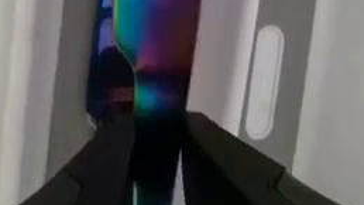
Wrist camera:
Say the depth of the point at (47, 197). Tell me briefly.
From the viewpoint of this photo, the point at (47, 197) is 2.5 in away.
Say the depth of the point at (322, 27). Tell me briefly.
From the viewpoint of this photo, the point at (322, 27) is 6.9 in away.
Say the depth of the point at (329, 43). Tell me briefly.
From the viewpoint of this photo, the point at (329, 43) is 6.9 in away.
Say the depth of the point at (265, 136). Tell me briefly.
From the viewpoint of this photo, the point at (265, 136) is 6.9 in away.
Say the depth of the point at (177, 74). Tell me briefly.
From the viewpoint of this photo, the point at (177, 74) is 3.7 in away.
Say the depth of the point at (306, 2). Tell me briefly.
From the viewpoint of this photo, the point at (306, 2) is 6.8 in away.
